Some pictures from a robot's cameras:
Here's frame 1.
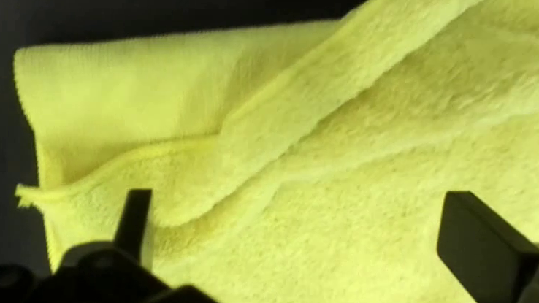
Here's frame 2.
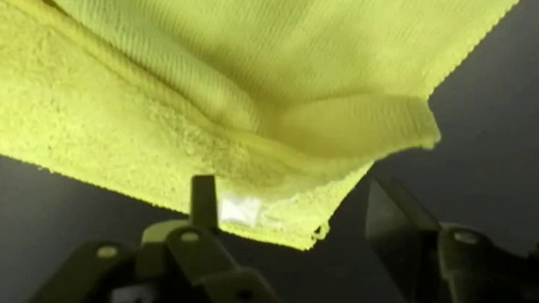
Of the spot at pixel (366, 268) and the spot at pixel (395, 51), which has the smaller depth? spot at pixel (395, 51)
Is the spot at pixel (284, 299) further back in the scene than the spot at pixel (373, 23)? yes
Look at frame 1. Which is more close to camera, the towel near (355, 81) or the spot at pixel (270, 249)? towel near (355, 81)
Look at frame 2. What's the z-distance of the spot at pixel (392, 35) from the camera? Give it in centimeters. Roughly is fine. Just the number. 20
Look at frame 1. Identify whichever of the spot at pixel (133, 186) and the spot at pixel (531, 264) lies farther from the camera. spot at pixel (133, 186)
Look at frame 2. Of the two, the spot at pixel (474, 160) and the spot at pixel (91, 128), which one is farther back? spot at pixel (474, 160)
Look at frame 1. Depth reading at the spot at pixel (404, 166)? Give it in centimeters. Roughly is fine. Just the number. 24
